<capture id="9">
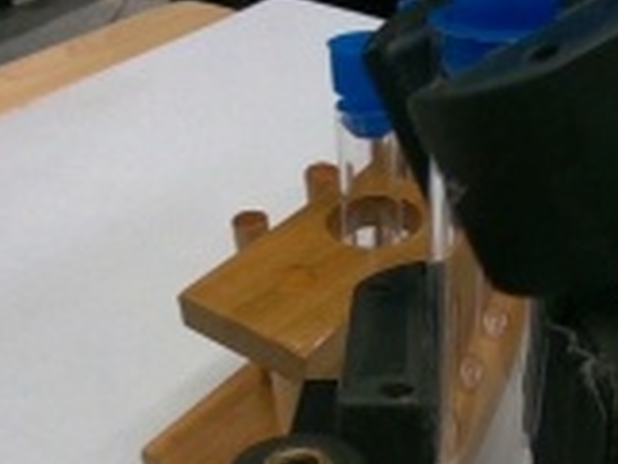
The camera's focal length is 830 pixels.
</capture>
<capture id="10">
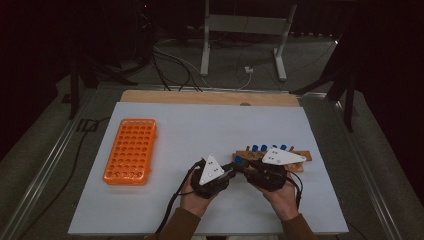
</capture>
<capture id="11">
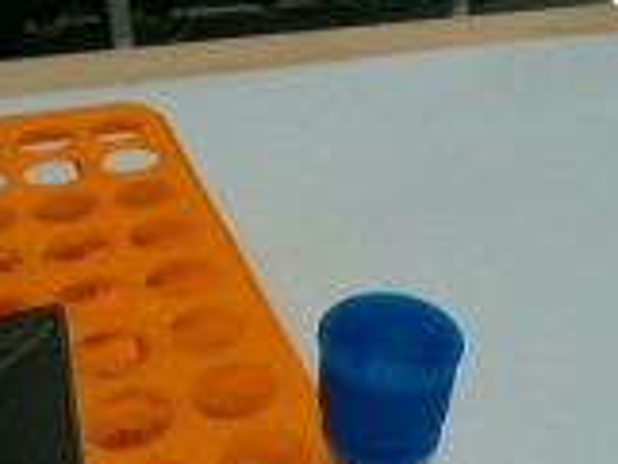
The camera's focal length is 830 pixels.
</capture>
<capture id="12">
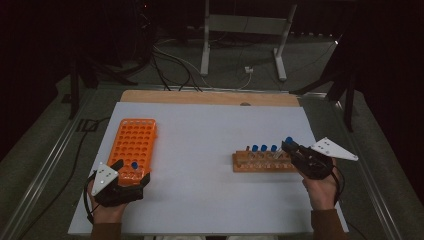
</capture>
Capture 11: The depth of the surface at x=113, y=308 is 8.3 in.
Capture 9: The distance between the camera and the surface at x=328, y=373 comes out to 6.5 in.
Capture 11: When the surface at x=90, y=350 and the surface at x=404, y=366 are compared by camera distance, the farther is the surface at x=90, y=350.
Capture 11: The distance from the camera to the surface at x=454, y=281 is 11.8 in.
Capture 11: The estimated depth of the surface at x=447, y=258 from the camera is 12.2 in.
